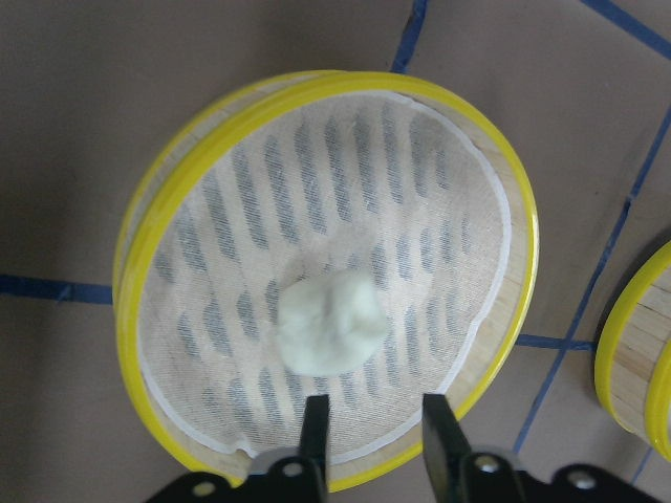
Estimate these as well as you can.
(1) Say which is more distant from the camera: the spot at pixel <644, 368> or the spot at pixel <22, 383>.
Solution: spot at pixel <644, 368>
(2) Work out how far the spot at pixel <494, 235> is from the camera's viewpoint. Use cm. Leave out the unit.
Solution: 28.5
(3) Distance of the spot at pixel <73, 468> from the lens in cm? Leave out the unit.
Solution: 26.9
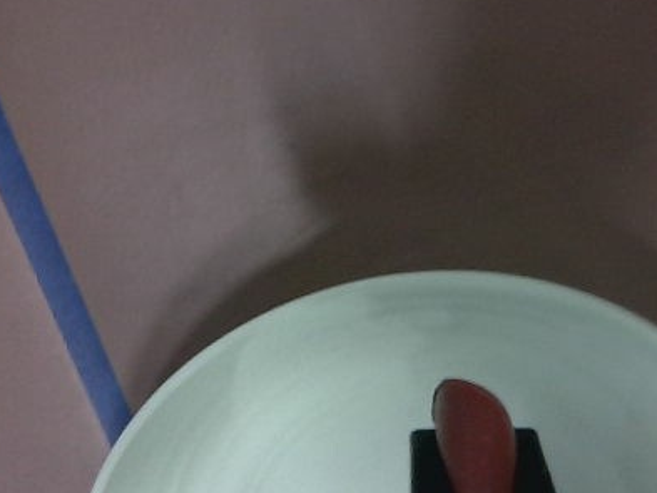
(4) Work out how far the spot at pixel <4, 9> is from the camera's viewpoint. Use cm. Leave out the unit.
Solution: 20.5
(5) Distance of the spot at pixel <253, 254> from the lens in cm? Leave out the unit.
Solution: 21.9
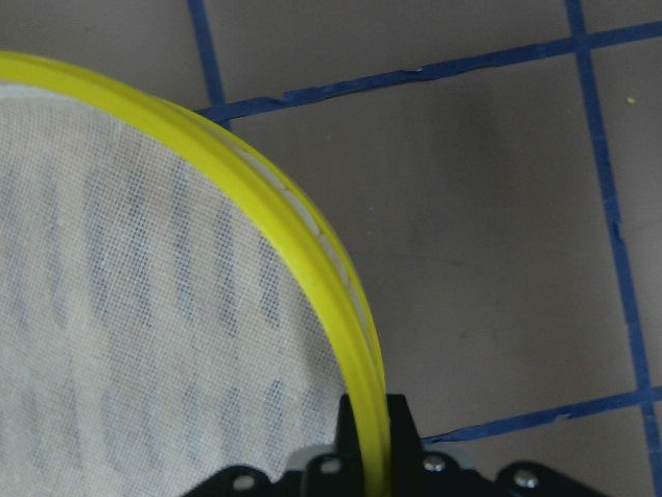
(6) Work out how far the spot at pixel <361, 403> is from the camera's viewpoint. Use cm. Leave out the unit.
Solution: 12.0
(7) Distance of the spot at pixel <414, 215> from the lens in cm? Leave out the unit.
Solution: 31.3
